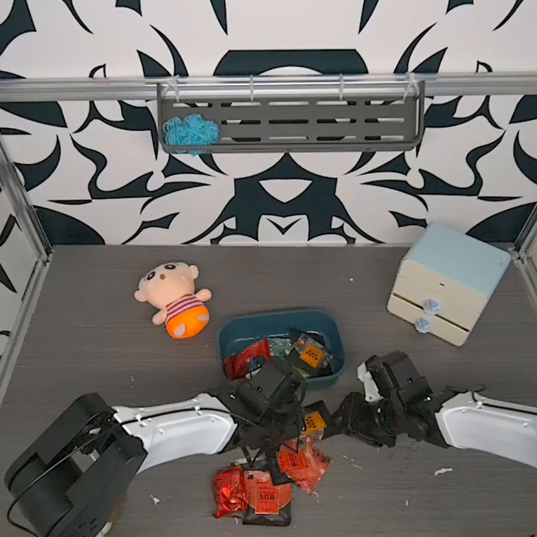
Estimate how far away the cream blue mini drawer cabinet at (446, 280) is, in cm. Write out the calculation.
Actual size: about 20.6 cm
Edges: (421, 326), (472, 235)
Apparent size = sqrt((472 - 421)^2 + (326 - 235)^2) = 104 px
Focal length: about 510 px
Depth = focal length * actual size / apparent size = 510 * 20.6 / 104 = 101.0 cm
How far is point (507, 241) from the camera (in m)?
1.27
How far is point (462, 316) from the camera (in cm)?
98.6
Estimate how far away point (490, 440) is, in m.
0.59
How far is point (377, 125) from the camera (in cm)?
102.0
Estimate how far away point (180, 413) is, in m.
0.57
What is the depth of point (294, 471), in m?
0.87
